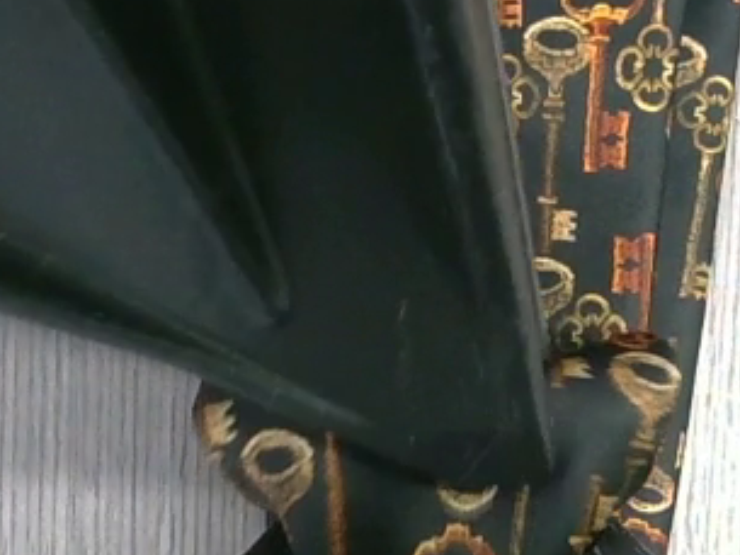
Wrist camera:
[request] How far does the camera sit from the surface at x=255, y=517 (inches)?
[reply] I'd estimate 6.1 in.
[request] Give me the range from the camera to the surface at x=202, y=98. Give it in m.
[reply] Depth: 0.076 m.
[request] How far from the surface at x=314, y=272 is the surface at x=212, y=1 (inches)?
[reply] I'd say 1.0 in.
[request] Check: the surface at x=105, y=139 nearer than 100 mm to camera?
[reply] yes
